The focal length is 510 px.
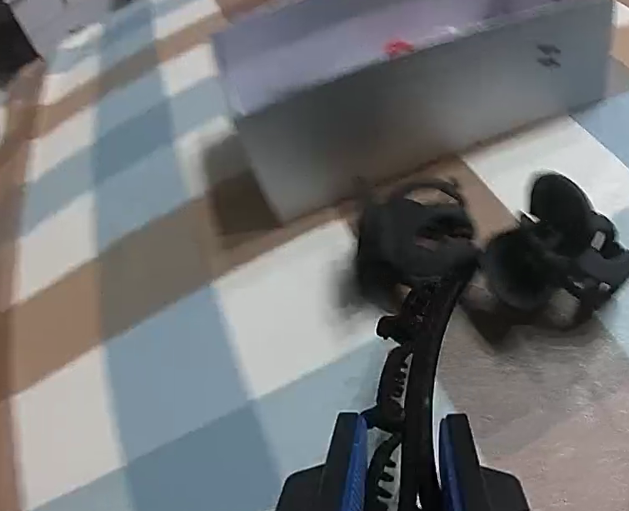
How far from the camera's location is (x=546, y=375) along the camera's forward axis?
0.160 metres

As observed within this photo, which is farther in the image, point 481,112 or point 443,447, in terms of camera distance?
point 481,112

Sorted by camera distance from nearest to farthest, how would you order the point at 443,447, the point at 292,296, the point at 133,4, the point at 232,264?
the point at 443,447, the point at 292,296, the point at 232,264, the point at 133,4

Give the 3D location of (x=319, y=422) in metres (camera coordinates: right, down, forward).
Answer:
(0.001, 0.059, 0.176)

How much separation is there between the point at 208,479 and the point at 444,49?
189 millimetres

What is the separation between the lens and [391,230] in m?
0.180

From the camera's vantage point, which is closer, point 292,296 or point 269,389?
point 269,389

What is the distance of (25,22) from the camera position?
1.353 m

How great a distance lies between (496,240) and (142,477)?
0.160 m

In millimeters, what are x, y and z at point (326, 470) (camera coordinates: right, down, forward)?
(2, 41, 92)

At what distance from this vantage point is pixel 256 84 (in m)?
0.282

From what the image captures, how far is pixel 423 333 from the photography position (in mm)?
137

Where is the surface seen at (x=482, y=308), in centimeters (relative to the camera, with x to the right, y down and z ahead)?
(6.3, 2.0, 18.4)

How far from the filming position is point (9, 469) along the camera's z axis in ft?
0.667

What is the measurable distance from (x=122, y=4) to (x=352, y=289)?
164.8cm

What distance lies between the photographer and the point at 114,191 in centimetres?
30.3

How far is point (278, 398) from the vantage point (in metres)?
0.186

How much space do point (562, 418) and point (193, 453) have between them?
0.444 feet

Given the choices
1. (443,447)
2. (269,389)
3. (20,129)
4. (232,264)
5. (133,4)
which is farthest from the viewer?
(133,4)

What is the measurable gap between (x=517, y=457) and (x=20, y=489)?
21.7cm

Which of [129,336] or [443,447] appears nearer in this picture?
[443,447]

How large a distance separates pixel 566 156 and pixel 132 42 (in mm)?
421

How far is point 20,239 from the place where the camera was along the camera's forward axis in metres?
0.311
